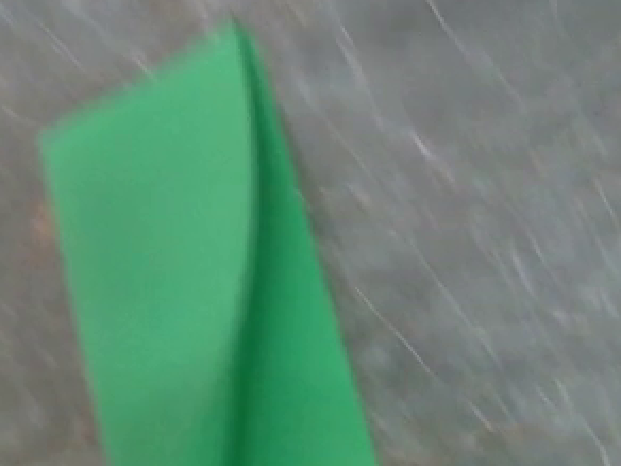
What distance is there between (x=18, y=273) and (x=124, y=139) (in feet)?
0.244

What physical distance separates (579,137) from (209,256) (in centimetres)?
10.6

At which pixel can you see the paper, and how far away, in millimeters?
[207, 298], 243 millimeters

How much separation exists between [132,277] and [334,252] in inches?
2.94

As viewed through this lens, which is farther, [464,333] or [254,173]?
[254,173]

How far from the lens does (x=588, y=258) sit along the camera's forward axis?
0.185 m

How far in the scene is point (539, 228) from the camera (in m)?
0.190

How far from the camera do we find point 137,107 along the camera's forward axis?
0.252 meters

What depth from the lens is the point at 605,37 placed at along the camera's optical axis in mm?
180

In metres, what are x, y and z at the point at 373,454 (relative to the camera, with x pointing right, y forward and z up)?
(0.015, 0.218, -0.057)

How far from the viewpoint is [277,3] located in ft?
0.726

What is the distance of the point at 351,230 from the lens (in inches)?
8.48

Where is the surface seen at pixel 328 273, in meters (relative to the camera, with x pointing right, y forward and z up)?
(0.004, 0.220, -0.011)

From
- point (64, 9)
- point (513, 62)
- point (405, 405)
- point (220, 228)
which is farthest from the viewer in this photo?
point (64, 9)

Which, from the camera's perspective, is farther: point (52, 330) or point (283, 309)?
point (52, 330)

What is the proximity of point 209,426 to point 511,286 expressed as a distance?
10.2 centimetres

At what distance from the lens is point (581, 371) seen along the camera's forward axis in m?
0.188

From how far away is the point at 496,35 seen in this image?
0.191m
